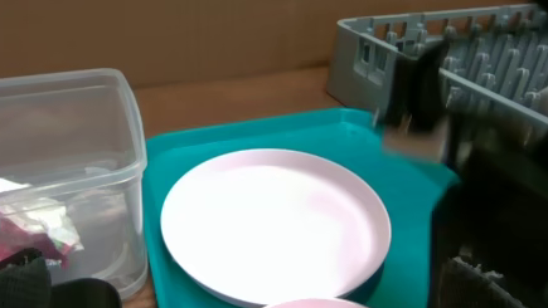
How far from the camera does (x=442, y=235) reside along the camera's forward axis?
17.6 centimetres

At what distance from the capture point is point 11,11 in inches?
18.71

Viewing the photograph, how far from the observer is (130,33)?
0.545 metres

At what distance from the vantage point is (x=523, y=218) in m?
0.148

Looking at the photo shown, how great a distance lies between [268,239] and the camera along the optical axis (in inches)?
13.48

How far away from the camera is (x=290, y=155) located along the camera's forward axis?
1.379 feet

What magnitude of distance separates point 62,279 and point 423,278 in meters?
0.260

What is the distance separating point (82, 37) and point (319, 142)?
1.128 feet

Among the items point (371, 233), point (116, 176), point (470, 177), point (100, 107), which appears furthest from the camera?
point (100, 107)

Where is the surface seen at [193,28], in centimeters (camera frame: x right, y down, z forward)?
(-11.7, -18.3, 57.7)

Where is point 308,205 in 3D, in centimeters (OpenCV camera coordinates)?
(3.0, 4.7, 38.2)

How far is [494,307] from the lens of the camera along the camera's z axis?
0.266ft

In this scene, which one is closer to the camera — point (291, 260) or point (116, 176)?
point (116, 176)

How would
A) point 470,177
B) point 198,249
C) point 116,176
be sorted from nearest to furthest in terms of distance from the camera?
point 470,177 → point 116,176 → point 198,249

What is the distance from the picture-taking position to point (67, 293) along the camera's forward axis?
246mm

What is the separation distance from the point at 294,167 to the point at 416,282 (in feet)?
0.505

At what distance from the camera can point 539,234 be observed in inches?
5.69

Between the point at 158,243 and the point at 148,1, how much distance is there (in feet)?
1.153

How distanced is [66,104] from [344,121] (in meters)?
0.323

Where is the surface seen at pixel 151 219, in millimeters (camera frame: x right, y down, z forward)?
(-108, 57, 358)

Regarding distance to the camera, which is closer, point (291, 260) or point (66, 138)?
point (291, 260)

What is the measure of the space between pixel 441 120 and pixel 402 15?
47.6cm

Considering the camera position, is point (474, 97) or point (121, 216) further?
point (474, 97)
